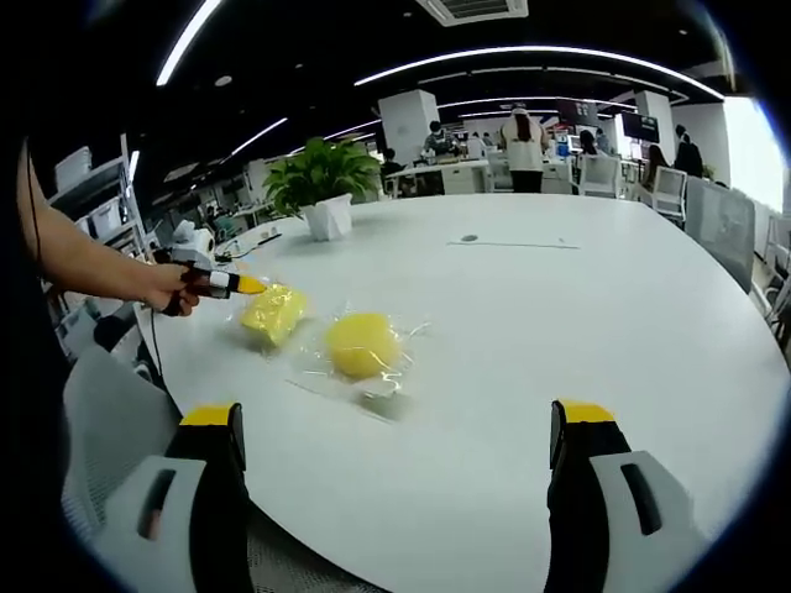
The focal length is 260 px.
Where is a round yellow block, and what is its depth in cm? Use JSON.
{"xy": [361, 342], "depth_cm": 26.3}
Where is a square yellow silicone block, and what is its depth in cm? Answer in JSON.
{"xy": [274, 311], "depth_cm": 35.8}
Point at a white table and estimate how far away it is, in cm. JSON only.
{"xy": [593, 309], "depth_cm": 27.6}
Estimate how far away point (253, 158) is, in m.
5.361
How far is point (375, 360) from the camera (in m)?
0.259
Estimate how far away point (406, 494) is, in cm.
15.2
